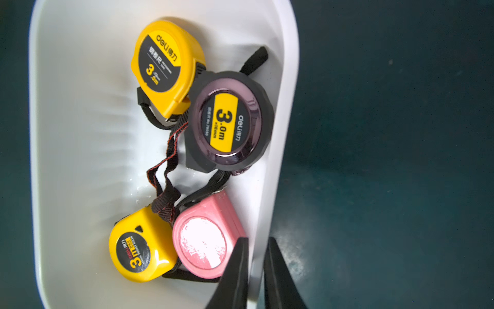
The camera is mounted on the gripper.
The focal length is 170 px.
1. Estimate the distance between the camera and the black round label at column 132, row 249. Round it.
around 0.14 meters
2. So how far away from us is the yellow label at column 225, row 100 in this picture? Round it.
around 0.10 meters
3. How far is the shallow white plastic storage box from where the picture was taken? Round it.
around 0.14 meters
